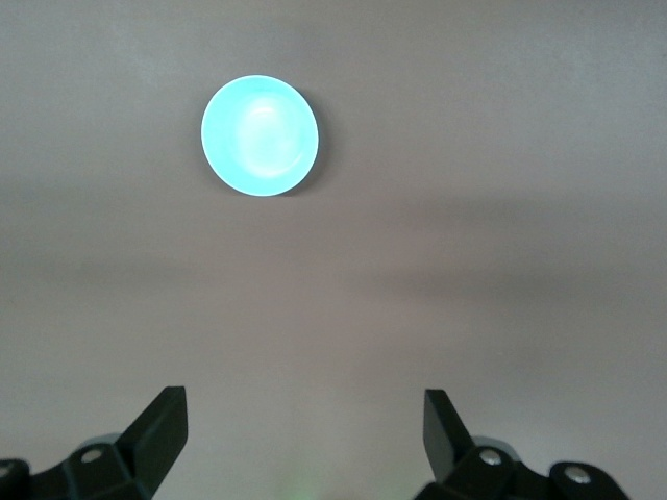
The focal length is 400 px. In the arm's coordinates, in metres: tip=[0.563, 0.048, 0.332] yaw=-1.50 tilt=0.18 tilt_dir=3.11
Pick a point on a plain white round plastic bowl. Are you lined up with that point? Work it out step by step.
Plain white round plastic bowl: at (261, 140)
Going straight down, the gripper lands at: (328, 220)
Gap right in the image ≈ -0.074 m
Gap up in the image ≈ 0.094 m
Image right, in the arm's axes = (cos(yaw), sin(yaw)) = (cos(-1.50), sin(-1.50)) = (0.071, -0.997)
Image up, in the arm's axes = (-sin(yaw), cos(yaw)) = (0.997, 0.071)
Move = gap right × image right + gap up × image up = -0.074 × (0.071, -0.997) + 0.094 × (0.997, 0.071) = (0.088, 0.080) m
Target = tip + move = (0.563, 0.048) + (0.088, 0.080) = (0.651, 0.128) m
Length of the move = √(0.088² + 0.080²) = 0.119 m
Lined up (within 0.02 m)? 0.119 ≥ 0.02, so no
